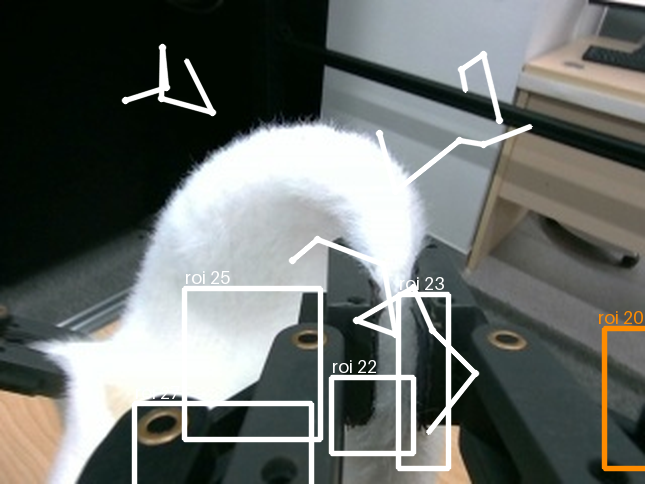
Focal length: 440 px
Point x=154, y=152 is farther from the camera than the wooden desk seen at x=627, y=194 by 15.5 in.
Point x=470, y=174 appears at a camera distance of 54.7 in.
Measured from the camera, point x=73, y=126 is 50.0 in away.
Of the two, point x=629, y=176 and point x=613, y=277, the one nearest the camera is point x=629, y=176.
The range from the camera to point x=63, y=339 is 8.4 in.
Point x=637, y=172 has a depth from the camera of 42.2 in.
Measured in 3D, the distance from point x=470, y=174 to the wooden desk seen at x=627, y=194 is 17.4 in.
